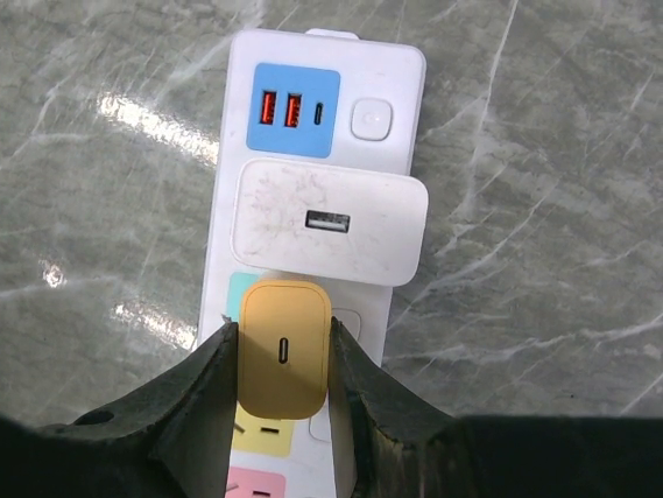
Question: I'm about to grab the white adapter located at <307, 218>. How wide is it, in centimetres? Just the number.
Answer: 3.1

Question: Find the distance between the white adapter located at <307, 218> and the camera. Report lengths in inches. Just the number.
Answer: 5.1

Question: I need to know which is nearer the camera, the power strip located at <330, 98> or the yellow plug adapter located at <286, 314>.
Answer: yellow plug adapter

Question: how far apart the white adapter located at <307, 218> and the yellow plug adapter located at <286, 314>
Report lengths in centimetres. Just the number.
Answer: 2.9

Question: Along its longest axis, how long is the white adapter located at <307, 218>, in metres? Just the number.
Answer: 0.053

